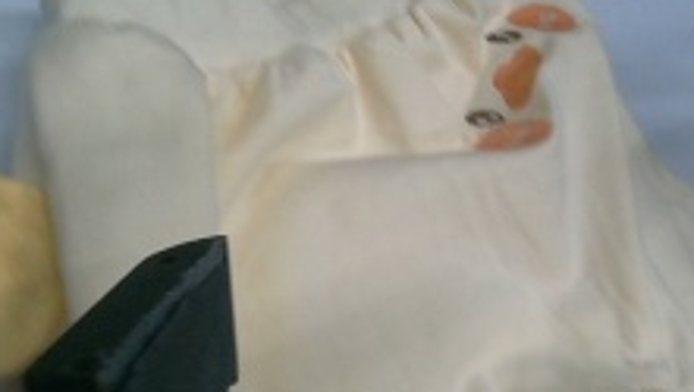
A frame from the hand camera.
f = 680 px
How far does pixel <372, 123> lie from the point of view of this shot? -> 24.8 cm
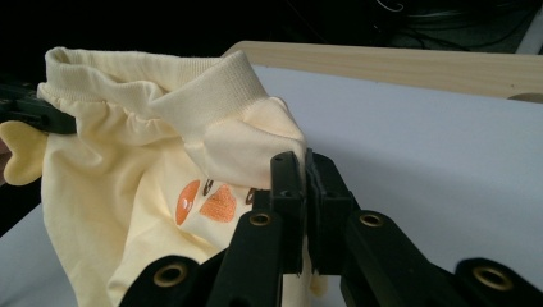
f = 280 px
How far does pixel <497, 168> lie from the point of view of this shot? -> 22.2 cm
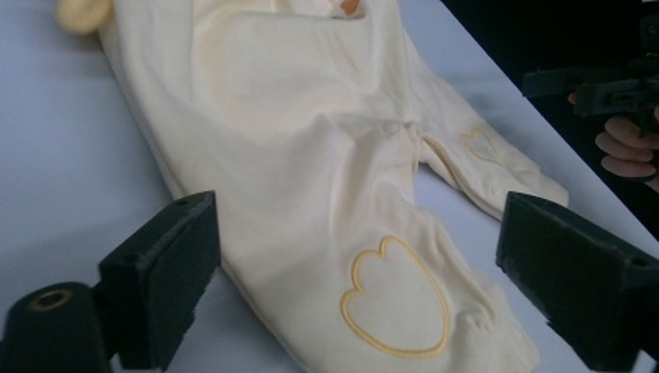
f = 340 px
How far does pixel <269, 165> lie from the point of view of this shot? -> 18.0 cm
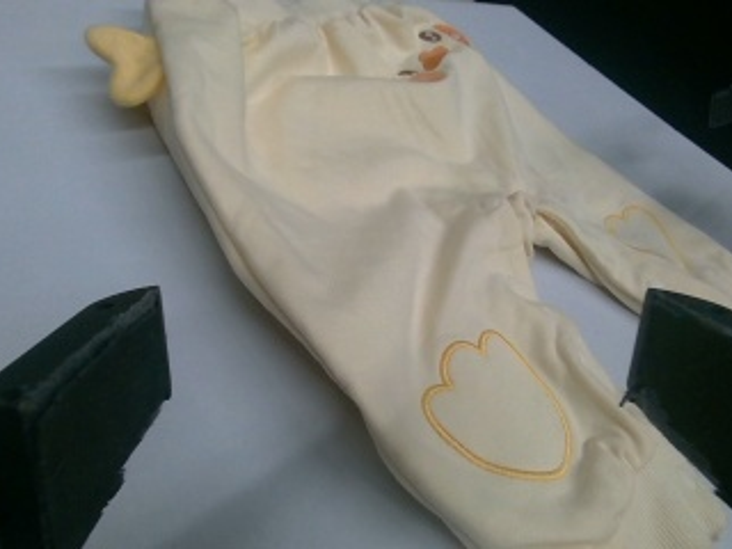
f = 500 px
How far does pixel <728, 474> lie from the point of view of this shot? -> 7.3 cm
